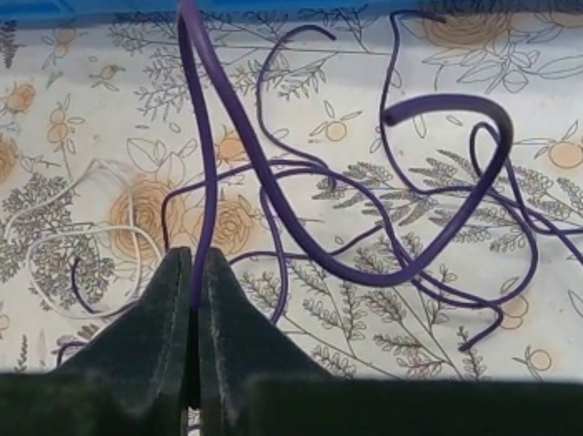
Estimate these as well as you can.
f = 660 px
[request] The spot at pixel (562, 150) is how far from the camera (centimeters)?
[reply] 25.9 cm
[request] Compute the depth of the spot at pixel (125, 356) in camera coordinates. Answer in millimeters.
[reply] 84 mm
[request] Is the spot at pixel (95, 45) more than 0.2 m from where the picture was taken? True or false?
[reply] True
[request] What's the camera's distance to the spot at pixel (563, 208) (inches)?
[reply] 10.0 in
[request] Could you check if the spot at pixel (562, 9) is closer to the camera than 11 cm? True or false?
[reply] False
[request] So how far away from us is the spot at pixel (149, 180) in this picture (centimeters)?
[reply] 31.0 cm
